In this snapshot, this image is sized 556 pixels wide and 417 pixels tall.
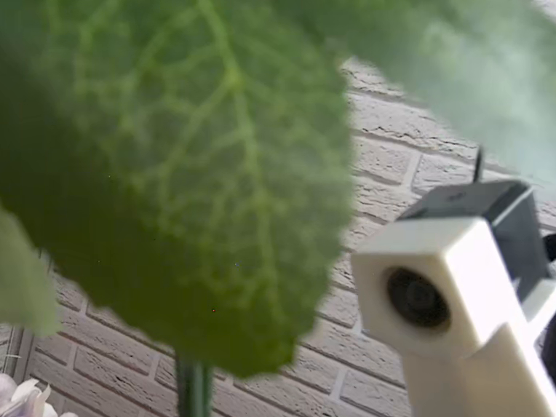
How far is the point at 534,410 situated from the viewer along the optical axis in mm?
143

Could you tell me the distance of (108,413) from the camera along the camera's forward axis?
0.752 m

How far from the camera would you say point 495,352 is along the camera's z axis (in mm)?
143

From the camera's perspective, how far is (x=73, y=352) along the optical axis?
768 mm

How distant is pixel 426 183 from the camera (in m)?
0.673

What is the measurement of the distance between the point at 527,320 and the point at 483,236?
0.029 meters

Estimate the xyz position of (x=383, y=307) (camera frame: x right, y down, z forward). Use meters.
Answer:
(0.030, 0.028, 0.151)

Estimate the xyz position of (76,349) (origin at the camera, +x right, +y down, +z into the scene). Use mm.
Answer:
(-343, 223, 766)

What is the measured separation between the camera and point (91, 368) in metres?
0.760

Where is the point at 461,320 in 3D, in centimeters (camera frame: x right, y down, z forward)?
(4.6, 2.8, 13.6)

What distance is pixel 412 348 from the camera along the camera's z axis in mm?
150

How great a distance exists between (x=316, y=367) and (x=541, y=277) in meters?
0.565

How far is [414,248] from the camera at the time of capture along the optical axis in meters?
0.138

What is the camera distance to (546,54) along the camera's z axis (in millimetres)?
63

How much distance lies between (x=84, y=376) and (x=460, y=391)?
29.45 inches
